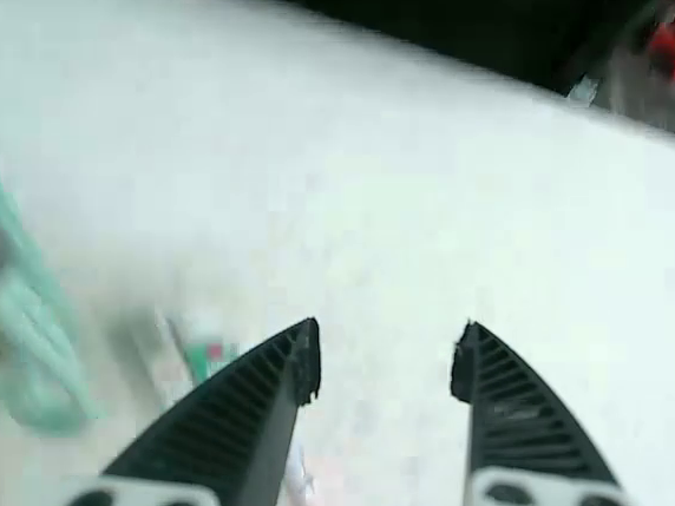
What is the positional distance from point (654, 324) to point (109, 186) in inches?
13.51

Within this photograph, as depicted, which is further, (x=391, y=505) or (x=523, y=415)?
(x=391, y=505)

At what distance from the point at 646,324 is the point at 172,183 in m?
0.30

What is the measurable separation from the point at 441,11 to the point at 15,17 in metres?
0.37

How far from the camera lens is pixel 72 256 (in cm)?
29.3

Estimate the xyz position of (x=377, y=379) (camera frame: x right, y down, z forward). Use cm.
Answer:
(2.1, 6.7, 28.2)

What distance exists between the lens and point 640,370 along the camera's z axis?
309 mm

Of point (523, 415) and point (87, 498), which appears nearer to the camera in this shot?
point (87, 498)

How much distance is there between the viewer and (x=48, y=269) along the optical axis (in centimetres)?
28.7

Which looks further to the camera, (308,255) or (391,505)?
(308,255)

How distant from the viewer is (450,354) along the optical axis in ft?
0.97

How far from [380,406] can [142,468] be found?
0.21m

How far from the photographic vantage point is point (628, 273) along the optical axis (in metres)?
0.34

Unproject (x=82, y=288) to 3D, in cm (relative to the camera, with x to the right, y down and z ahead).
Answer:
(-13.3, 1.8, 28.4)

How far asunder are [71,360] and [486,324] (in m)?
0.22

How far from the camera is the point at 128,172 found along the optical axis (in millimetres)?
328

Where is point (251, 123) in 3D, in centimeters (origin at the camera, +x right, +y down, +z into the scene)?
(-5.8, -8.9, 36.5)

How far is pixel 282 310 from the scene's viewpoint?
0.964ft

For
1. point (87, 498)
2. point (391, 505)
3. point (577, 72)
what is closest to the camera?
point (87, 498)

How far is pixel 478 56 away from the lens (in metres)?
0.55

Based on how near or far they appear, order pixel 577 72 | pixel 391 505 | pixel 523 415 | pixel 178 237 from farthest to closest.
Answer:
1. pixel 577 72
2. pixel 178 237
3. pixel 391 505
4. pixel 523 415

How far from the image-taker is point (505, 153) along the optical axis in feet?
1.26

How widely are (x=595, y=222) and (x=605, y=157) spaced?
2.63 inches
